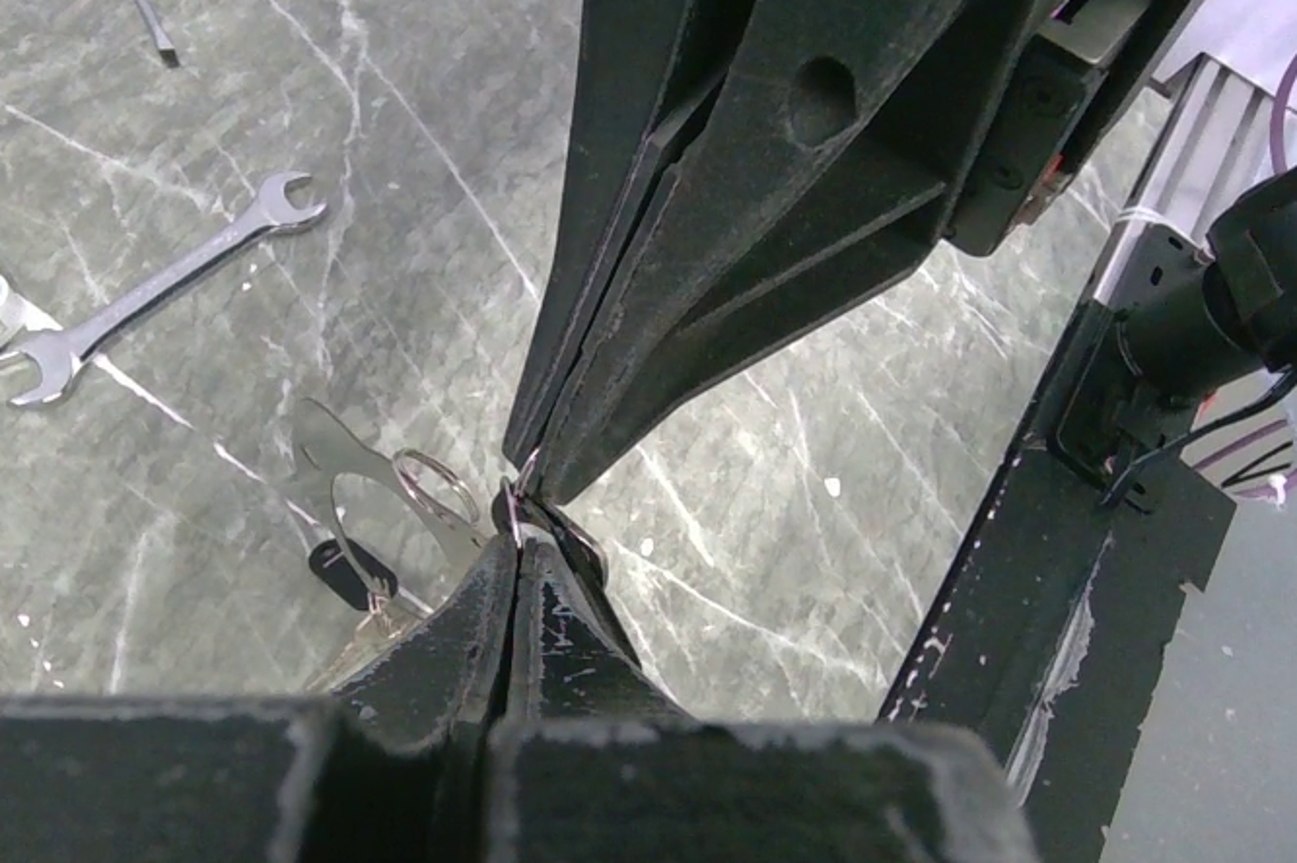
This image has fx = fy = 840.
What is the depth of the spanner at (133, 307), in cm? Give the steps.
True size ≈ 13.9 cm
Edges: (37, 369), (295, 205)
Apparent size = √((295 − 37)² + (369 − 205)²) = 306 px
Depth = focal length × true size / apparent size = 840 × 13.9 / 306 = 38.2 cm
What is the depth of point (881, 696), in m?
0.40
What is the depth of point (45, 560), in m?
0.34
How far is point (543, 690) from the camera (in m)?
0.08
